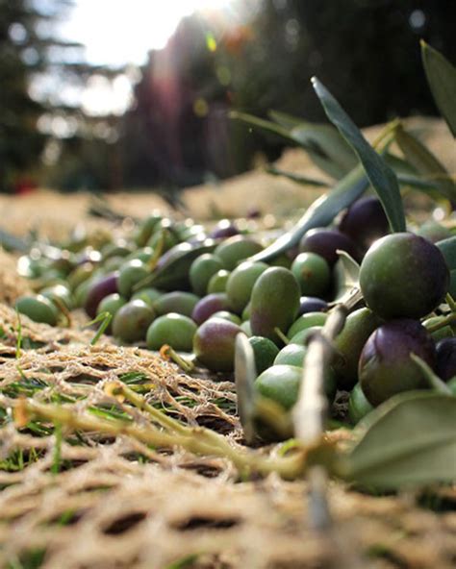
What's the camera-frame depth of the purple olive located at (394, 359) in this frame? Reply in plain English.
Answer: 19 cm, roughly.
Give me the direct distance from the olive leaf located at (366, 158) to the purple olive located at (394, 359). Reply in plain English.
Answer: Approximately 7 cm.
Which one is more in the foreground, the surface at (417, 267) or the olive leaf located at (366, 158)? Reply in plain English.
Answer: The nearer one is the surface at (417, 267).
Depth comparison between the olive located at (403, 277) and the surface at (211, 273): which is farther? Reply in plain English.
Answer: That would be the surface at (211, 273).
